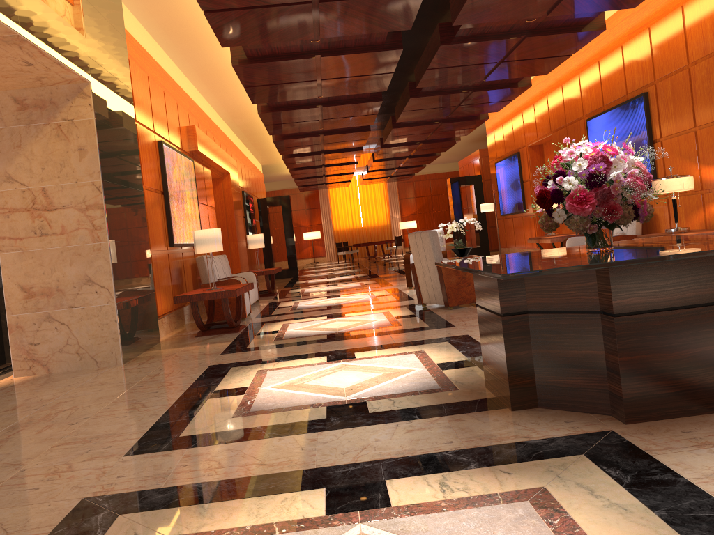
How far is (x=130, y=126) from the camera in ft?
23.0

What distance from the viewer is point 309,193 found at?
3028 centimetres

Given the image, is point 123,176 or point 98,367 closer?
point 98,367

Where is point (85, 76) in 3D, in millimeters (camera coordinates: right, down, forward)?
(-2543, -1554, 5785)

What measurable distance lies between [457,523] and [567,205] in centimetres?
179

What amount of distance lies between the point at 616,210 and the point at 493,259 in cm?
78

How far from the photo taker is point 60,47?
5275 mm

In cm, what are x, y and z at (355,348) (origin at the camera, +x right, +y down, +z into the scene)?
(-1, 93, 543)

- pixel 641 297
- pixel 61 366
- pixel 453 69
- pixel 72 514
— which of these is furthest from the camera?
pixel 453 69

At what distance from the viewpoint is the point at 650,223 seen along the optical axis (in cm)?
914

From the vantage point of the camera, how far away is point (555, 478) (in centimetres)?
228

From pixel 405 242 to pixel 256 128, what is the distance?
599 inches

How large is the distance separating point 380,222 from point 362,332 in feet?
79.2

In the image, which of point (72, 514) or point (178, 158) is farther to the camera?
point (178, 158)

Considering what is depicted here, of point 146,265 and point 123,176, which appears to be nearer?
point 123,176

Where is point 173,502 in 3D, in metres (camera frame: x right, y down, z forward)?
(-0.73, 1.03, 2.45)

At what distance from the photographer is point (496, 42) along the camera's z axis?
26.1 ft

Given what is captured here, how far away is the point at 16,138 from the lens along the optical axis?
589 cm

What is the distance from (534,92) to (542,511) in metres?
12.5

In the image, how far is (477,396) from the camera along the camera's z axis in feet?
11.5

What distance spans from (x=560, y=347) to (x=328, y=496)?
138cm

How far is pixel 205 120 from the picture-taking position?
12.4 m

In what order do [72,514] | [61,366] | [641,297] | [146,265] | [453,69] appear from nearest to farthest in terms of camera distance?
[72,514]
[641,297]
[61,366]
[146,265]
[453,69]
